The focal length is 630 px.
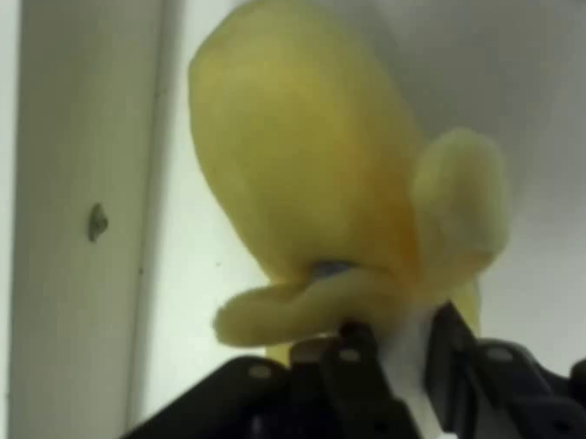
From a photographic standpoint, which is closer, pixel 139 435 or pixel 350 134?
pixel 139 435

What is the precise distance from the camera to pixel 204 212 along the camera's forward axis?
0.653ft

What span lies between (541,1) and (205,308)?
0.135m

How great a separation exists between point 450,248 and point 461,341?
26 mm

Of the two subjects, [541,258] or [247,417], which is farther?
[541,258]

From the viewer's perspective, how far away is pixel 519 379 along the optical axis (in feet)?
0.390

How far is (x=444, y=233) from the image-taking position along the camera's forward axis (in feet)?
0.504

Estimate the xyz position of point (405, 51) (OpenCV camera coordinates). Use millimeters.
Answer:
(32, -49, 187)

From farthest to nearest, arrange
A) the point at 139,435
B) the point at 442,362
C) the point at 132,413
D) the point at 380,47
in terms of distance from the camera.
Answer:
1. the point at 132,413
2. the point at 380,47
3. the point at 442,362
4. the point at 139,435

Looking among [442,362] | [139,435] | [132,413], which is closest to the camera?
[139,435]

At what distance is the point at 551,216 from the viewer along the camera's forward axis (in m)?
0.197

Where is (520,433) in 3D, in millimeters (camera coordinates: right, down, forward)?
(35, 33, 97)

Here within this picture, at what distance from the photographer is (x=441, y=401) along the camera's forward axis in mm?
146

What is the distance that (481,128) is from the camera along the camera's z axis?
19.2cm

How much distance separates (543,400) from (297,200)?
0.247 feet

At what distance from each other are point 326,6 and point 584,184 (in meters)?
0.093

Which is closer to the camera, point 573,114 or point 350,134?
point 350,134

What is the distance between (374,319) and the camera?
154 millimetres

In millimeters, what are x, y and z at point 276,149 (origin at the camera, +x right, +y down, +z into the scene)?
(-4, -17, 157)

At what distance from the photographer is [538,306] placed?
20.4 centimetres

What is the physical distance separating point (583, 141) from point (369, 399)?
12.4 centimetres

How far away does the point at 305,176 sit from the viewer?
15.7cm

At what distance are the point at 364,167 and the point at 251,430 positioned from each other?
73 millimetres
